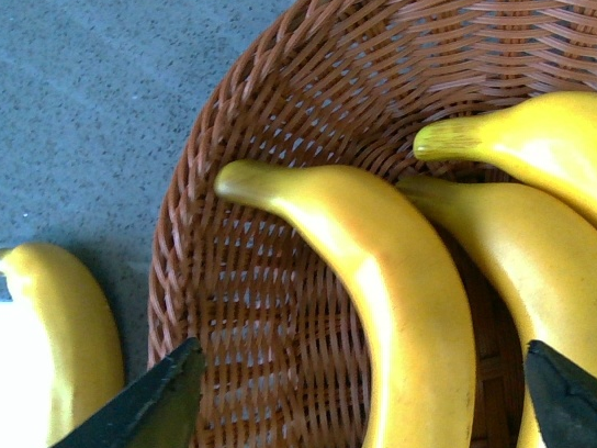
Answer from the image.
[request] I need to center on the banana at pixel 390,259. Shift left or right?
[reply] Right.
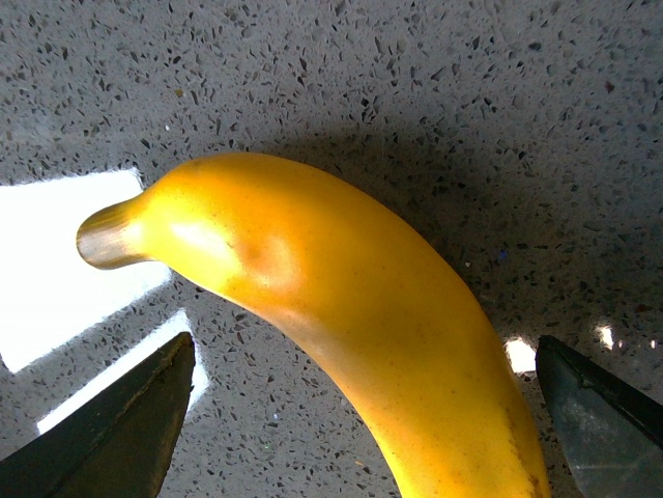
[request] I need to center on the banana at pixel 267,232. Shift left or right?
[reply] Left.
